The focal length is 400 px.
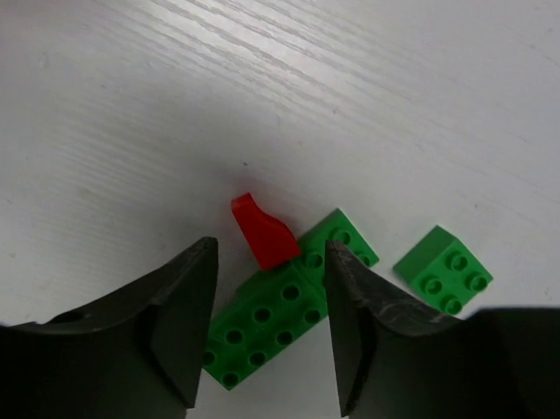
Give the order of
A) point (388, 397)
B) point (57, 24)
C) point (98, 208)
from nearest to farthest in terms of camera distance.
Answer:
point (388, 397), point (57, 24), point (98, 208)

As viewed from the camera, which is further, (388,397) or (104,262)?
(104,262)

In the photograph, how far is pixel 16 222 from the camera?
170 millimetres

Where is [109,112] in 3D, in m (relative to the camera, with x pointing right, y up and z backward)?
(-0.071, 0.040, -0.163)

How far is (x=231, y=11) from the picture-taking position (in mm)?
158

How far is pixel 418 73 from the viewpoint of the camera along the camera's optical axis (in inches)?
6.88

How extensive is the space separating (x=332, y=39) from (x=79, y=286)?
15.9cm

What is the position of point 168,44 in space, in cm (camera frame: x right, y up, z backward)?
(-4.5, 6.7, -15.8)

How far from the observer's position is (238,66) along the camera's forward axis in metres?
0.164

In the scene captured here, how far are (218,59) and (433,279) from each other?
13.6 cm

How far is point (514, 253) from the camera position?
0.209 metres

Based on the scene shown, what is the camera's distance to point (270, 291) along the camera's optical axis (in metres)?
0.174

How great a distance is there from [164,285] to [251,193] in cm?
8.9

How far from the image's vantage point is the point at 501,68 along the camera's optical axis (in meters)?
0.179

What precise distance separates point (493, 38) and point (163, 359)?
0.186 m

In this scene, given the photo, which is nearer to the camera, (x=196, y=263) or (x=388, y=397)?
(x=388, y=397)

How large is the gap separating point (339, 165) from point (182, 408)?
11.9cm

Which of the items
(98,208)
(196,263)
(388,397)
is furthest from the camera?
(98,208)

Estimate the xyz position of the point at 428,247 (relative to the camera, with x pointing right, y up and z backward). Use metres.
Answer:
(0.072, -0.018, -0.191)

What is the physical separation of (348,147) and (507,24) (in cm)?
9.0

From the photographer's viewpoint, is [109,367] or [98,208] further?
[98,208]

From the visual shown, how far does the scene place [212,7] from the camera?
156mm

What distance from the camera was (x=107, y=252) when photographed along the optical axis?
17.9 cm
